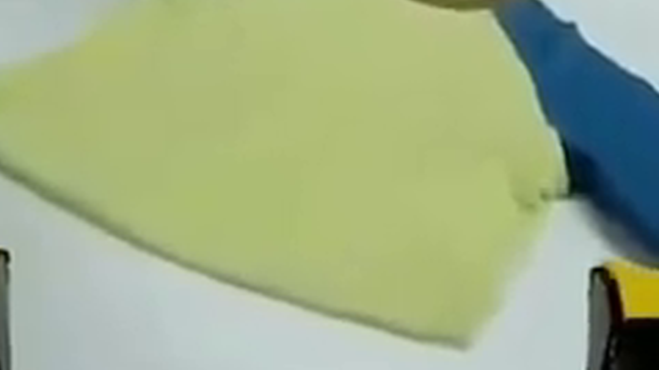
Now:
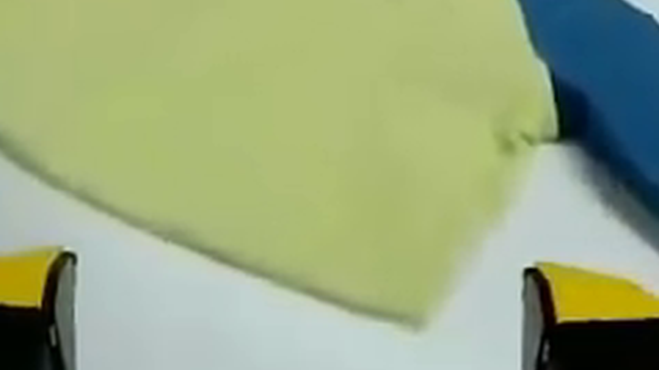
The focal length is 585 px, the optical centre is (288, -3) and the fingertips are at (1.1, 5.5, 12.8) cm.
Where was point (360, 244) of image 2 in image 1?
[411, 285]
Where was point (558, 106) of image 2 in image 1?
[568, 167]
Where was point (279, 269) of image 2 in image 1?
[345, 307]
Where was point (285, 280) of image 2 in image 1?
[350, 315]
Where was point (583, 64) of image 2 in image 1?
[589, 130]
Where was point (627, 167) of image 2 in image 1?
[631, 217]
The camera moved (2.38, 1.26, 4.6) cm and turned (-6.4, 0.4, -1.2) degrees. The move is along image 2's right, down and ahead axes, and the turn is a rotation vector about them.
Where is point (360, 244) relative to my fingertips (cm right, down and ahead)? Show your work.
Same point in image 1: (411, 285)
Lens distortion: too large to triangulate
Depth by eye ≈ 19.6 cm
Right of the camera ≈ 2.6 cm
Down from the camera ≈ 8.9 cm
From the fingertips = (right, down, depth) - fingertips = (2.6, 8.9, 19.6) - (1.1, 5.5, 12.8) = (1.5, 3.4, 6.8) cm
Between the fingers? no
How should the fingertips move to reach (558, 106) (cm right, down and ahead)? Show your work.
Same point in image 1: (568, 167)
Lens distortion: too large to triangulate
Depth by eye ≈ 23.8 cm
Right of the camera ≈ 12.0 cm
Down from the camera ≈ 4.8 cm
From the fingertips = (right, down, depth) - fingertips = (12.0, 4.8, 23.8) - (1.1, 5.5, 12.8) = (10.9, -0.7, 11.0) cm
Between the fingers? no
